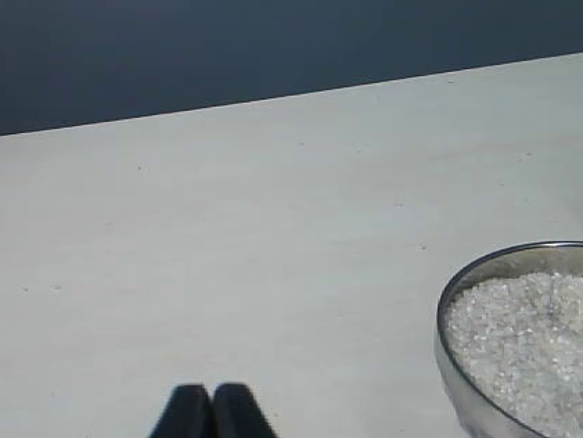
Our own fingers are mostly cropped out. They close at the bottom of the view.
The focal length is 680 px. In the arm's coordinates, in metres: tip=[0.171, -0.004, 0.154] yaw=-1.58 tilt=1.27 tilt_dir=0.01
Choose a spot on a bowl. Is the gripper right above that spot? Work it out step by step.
Bowl: at (539, 437)
Spot straight below the gripper: below the image
Offset right in the image ≈ 0.123 m
Offset up in the image ≈ 0.095 m
Image right, in the arm's axes = (cos(yaw), sin(yaw)) = (cos(-1.58), sin(-1.58)) = (-0.009, -1.000)
Image up, in the arm's axes = (-sin(yaw), cos(yaw)) = (1.000, -0.009)
Move = offset right × image right + offset up × image up = 0.123 × (-0.009, -1.000) + 0.095 × (1.000, -0.009) = (0.094, -0.124) m
New position = tip + move = (0.171, -0.004) + (0.094, -0.124) = (0.265, -0.128) m
Length of the move = √(0.094² + (-0.124)²) = 0.156 m
Lined up (within 0.02 m)? 0.156 ≥ 0.02, so no
